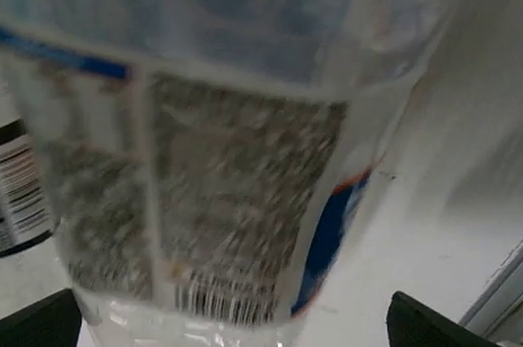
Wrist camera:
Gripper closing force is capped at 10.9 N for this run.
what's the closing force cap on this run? The closing force is capped at 10.9 N.
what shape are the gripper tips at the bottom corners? They are dark and tapered, with rounded ends.
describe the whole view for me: A close, blurry view of a translucent container with a printed label, sitting in front of a pale surface. Dark gripper tips show at the lower left and lower right corners. Part of another barcode is visible at the left edge.
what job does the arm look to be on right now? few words Reaching for a labelled container
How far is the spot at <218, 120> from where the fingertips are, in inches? 3.3
